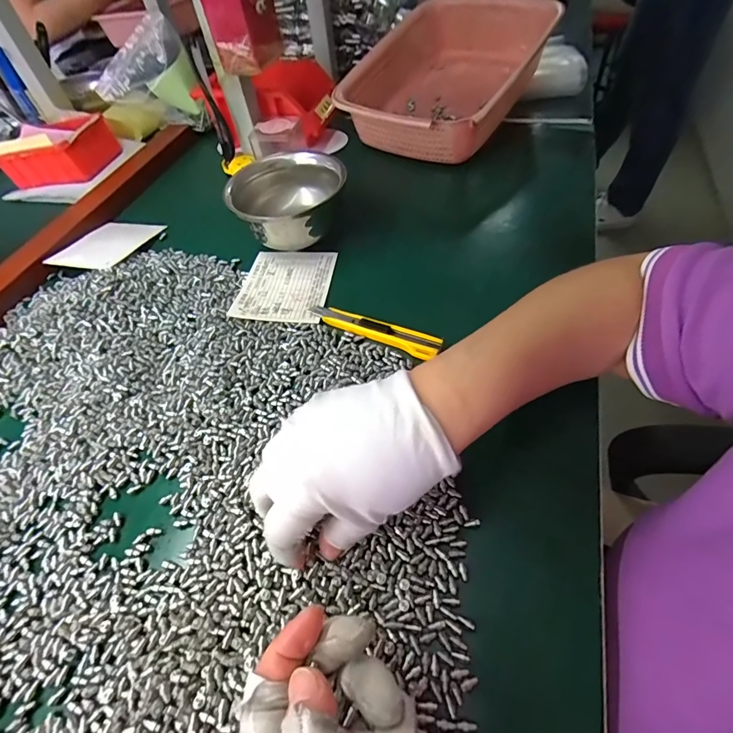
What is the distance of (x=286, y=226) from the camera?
1.326 feet

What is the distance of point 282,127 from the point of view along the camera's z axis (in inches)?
20.54

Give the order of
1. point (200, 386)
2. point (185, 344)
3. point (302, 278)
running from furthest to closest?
point (302, 278), point (185, 344), point (200, 386)

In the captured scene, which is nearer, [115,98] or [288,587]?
[288,587]

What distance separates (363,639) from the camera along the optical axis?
0.181m

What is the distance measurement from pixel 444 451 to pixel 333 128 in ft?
1.936

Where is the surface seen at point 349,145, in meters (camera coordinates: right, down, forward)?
(-0.025, -0.322, 0.594)

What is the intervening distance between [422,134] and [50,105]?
1.774 feet

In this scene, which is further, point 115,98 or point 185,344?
point 115,98

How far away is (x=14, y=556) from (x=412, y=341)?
1.069 feet

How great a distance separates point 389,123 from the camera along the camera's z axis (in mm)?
492

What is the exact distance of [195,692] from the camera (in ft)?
0.713

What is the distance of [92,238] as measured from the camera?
48.5cm

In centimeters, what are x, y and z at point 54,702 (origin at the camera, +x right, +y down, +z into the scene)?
(-17.5, 18.8, 22.8)

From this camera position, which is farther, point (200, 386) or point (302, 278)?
point (302, 278)

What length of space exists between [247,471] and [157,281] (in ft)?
0.804

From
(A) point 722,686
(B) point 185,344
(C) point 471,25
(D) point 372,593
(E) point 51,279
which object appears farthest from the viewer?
(C) point 471,25

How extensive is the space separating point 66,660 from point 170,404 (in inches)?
6.75

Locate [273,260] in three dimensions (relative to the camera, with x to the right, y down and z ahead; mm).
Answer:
(-101, -115, 443)

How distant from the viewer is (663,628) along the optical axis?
0.206 metres

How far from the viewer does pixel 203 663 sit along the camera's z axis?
22.5cm

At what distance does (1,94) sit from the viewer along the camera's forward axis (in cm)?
59.7

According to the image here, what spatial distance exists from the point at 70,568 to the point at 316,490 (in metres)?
0.197
